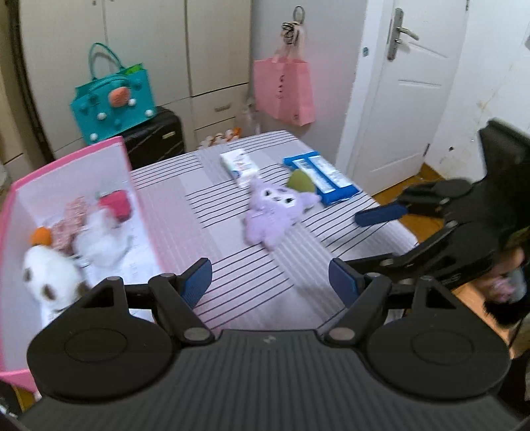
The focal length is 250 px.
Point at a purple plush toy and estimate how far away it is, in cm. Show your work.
Location: (275, 209)
Edge pixels: (268, 249), (286, 187)
Span in the image = sqrt((286 - 268)^2 + (249 - 187)^2) = 65 px
Physical span ≈ 9.0 cm
Depth = focal length * physical span / span in the image = 250 * 9.0 / 65 = 34.6 cm
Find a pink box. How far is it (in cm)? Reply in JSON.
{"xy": [66, 162], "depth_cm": 26.8}
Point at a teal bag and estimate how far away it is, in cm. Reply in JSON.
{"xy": [114, 106], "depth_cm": 67.0}
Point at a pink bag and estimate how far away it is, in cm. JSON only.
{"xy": [285, 90], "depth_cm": 94.5}
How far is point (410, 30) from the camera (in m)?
0.685
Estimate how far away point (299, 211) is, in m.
0.338
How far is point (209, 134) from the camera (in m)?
1.293
